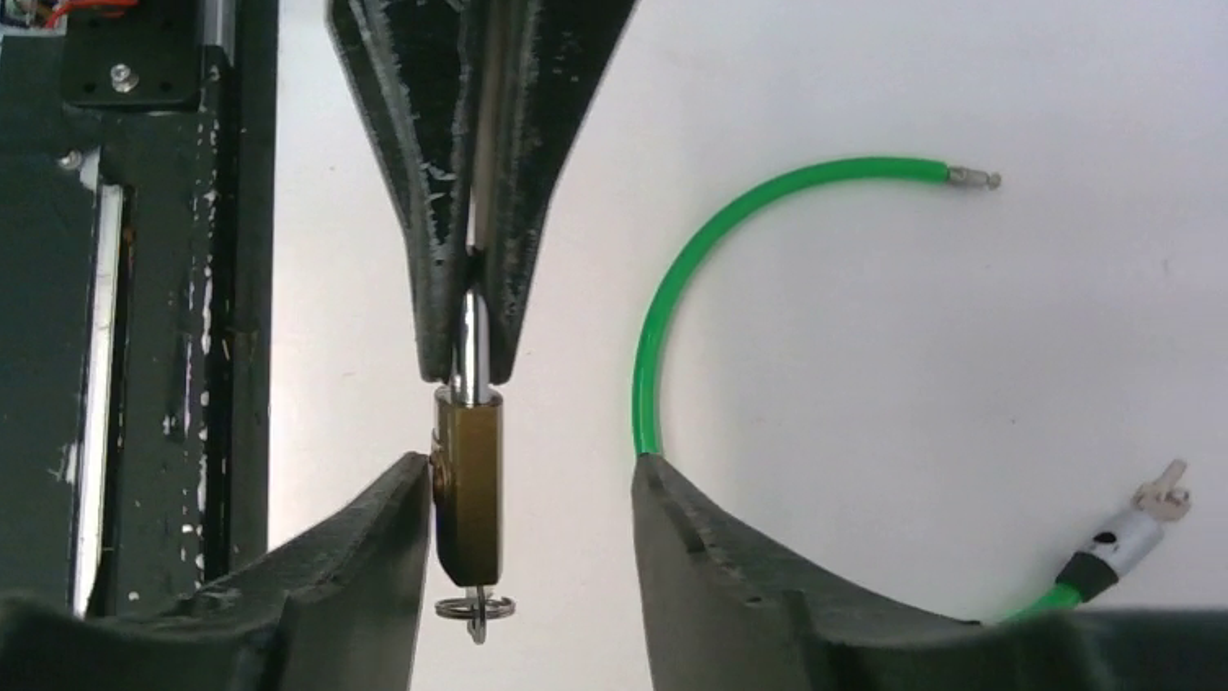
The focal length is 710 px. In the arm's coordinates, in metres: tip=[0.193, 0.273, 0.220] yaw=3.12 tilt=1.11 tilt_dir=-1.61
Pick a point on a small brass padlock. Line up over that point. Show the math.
Small brass padlock: pixel (471, 485)
Spot straight below the gripper: (515, 511)
Gap right in the image: about -0.012 m
Gap up in the image: about -0.006 m (measured in the arm's xy plane; from this camera angle, the point appears above the landing spot)
Image right, in the arm's axes = (cos(yaw), sin(yaw)) = (cos(3.12), sin(3.12)) = (-1.000, 0.022)
Image up, in the arm's axes = (-sin(yaw), cos(yaw)) = (-0.022, -1.000)
Move = gap right * image right + gap up * image up = -0.012 * (-1.000, 0.022) + (-0.006) * (-0.022, -1.000) = (0.012, 0.006) m
Goal = tip + move = (0.193, 0.273) + (0.012, 0.006) = (0.205, 0.279) m
Length of the move = sqrt(0.012^2 + 0.006^2) = 0.013 m
Lined up before the move (within 0.02 m)? 0.013 < 0.02, so yes
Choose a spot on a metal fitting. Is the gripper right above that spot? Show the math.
Metal fitting: pixel (1150, 510)
Spot straight below the gripper: (515, 511)
Gap right in the image: about 0.344 m
Gap up in the image: about 0.001 m
Image right, in the arm's axes = (cos(yaw), sin(yaw)) = (cos(3.12), sin(3.12)) = (-1.000, 0.022)
Image up, in the arm's axes = (-sin(yaw), cos(yaw)) = (-0.022, -1.000)
Move = gap right * image right + gap up * image up = 0.344 * (-1.000, 0.022) + 0.001 * (-0.022, -1.000) = (-0.344, 0.007) m
Goal = tip + move = (0.193, 0.273) + (-0.344, 0.007) = (-0.151, 0.280) m
Length of the move = sqrt((-0.344)^2 + 0.007^2) = 0.344 m
Lined up (within 0.02 m)? 0.344 >= 0.02, so no
